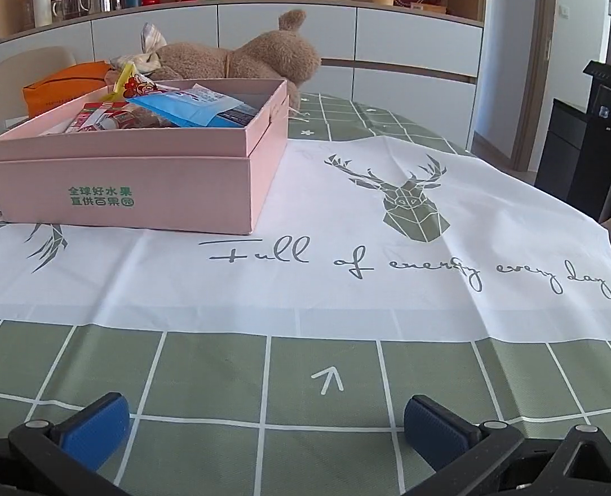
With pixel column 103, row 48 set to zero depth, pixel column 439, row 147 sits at -27.2 inches.
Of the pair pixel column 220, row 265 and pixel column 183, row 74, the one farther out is pixel column 183, row 74.
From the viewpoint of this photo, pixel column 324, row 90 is 49.7 inches away.
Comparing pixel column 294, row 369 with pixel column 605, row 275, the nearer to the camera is pixel column 294, row 369.
